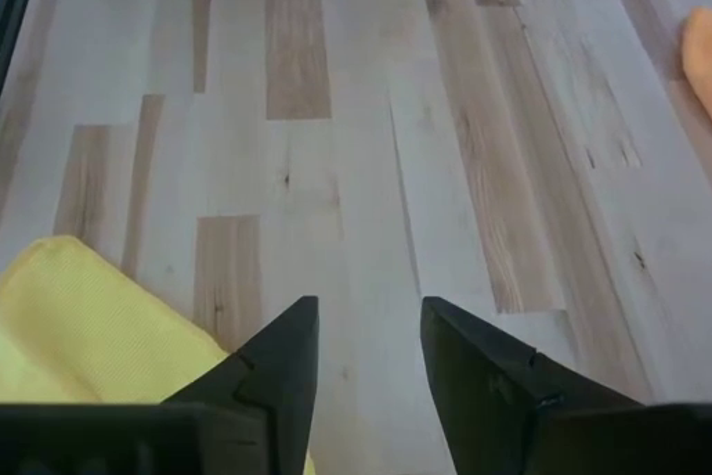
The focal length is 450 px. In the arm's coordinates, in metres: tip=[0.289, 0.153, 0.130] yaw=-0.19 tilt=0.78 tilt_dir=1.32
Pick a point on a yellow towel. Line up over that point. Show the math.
Yellow towel: pixel (87, 344)
Spot straight below the gripper: (332, 381)
Offset right in the picture ≈ -0.134 m
Offset up in the picture ≈ 0.018 m
Picture right, in the arm's axes = (cos(yaw), sin(yaw)) = (cos(-0.19), sin(-0.19)) = (0.982, -0.189)
Picture up, in the arm's axes = (-sin(yaw), cos(yaw)) = (0.189, 0.982)
Move = offset right · picture right + offset up · picture up = -0.134 · (0.982, -0.189) + 0.018 · (0.189, 0.982) = (-0.128, 0.043) m
Target = tip + move = (0.289, 0.153) + (-0.128, 0.043) = (0.161, 0.196) m
Length of the move = √((-0.128)² + 0.043²) = 0.135 m
Lined up before moving (within 0.02 m)? 0.135 ≥ 0.02, so no
